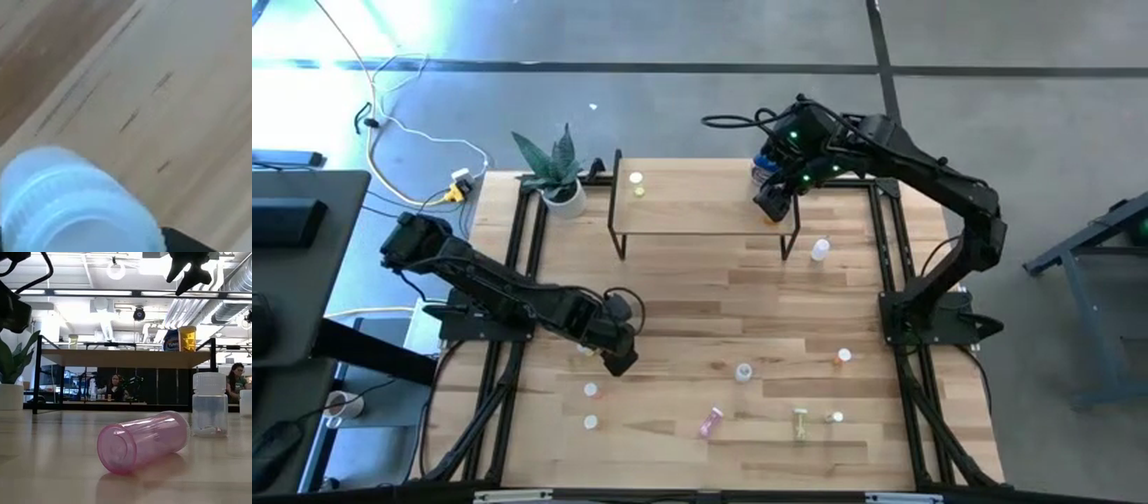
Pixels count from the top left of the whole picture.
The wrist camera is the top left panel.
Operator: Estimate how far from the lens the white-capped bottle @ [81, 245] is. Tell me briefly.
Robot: Somewhere near 8.9 cm.
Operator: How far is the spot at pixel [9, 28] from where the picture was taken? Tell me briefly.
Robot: Approximately 13.6 cm.
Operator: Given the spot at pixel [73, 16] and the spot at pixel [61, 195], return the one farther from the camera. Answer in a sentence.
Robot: The farther one is the spot at pixel [73, 16].
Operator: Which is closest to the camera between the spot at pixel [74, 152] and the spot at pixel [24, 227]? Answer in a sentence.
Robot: The spot at pixel [24, 227] sits closer.
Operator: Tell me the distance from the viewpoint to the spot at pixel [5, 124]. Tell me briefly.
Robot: Roughly 13.7 cm.
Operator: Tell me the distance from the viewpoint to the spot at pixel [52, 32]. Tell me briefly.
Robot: Around 14.0 cm.
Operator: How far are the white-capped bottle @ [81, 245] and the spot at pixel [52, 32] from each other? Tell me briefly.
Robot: Around 7.2 cm.
